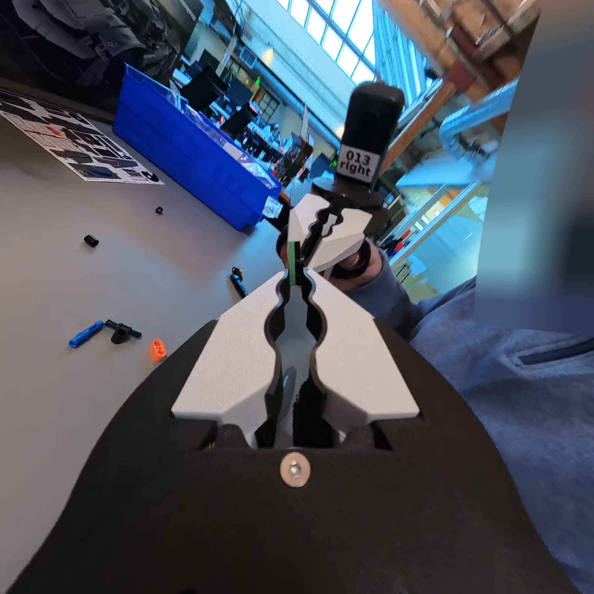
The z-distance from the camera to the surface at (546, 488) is 14.8 centimetres.
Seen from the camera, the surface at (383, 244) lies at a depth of 203.4 centimetres.
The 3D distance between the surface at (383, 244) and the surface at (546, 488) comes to 203.9 centimetres.
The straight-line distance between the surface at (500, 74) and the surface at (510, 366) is 477.3 centimetres.
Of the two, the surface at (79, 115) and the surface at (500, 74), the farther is the surface at (500, 74).
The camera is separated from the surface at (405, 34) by 319.1 centimetres.
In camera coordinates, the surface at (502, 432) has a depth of 18.2 centimetres.
